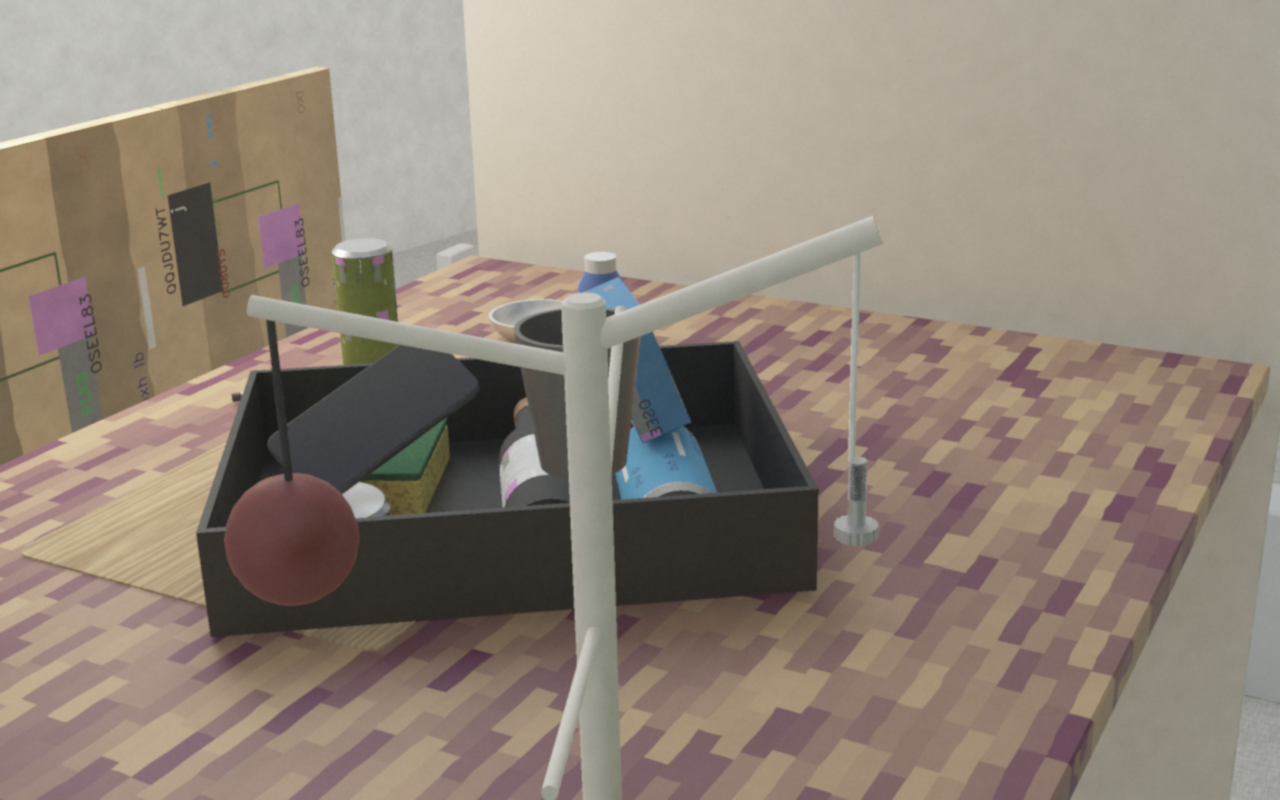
Operator: Estimate the true distance between the bolt located at (856, 518) and the ball located at (291, 539). Use cm.
Robot: 24.3
Operator: Report the point-to-point distance between point (429, 500) and the phone located at (376, 415). Use cm.
Robot: 8.7
Operator: By how much does the camera's distance to the phone located at (376, 415) exceed its distance to the ball located at (291, 539) in cm?
Robot: 46.3
Operator: Compared to point (476, 610), how much farther from the lens is point (358, 348) in cm?
Robot: 36.7
Operator: Estimate the camera's range to point (765, 426). Use cm.
Robot: 117.7
